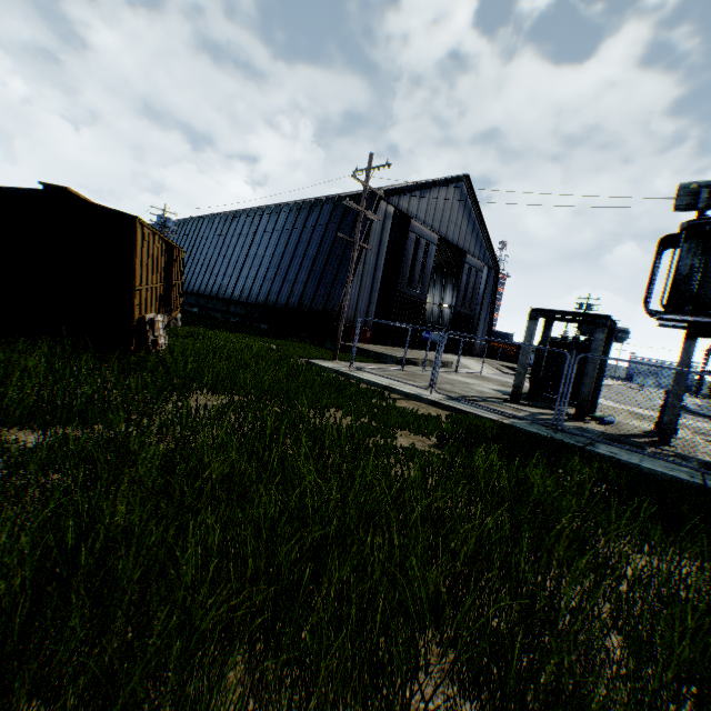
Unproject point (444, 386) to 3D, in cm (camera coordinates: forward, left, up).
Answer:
(1482, -373, -127)

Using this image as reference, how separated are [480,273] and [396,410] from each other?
34.6m

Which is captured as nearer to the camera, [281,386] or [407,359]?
[281,386]

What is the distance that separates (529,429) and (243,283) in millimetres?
29139

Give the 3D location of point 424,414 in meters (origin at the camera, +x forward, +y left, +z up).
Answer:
(9.15, -1.79, -1.53)

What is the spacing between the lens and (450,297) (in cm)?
4709

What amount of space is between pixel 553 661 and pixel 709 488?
7.63 metres

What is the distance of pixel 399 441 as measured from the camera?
22.2 ft

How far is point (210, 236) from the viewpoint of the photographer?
40625 millimetres

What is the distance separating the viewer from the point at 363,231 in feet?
81.5

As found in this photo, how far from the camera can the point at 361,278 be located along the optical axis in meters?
25.8

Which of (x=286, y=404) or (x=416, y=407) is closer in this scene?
(x=286, y=404)

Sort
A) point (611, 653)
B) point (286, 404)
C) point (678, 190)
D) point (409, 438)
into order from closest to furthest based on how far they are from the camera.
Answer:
1. point (611, 653)
2. point (409, 438)
3. point (286, 404)
4. point (678, 190)

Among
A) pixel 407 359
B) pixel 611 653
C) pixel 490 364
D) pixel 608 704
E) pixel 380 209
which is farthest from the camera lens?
pixel 490 364

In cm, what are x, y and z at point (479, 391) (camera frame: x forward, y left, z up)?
(1507, -525, -153)

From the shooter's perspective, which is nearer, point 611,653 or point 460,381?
point 611,653

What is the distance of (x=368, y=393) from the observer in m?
9.92

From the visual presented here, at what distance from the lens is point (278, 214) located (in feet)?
106

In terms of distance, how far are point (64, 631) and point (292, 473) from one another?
236cm

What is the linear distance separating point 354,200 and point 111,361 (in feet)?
73.6

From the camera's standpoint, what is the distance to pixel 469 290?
38.0 meters

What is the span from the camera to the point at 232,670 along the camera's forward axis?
2.01 m

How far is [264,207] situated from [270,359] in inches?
1084
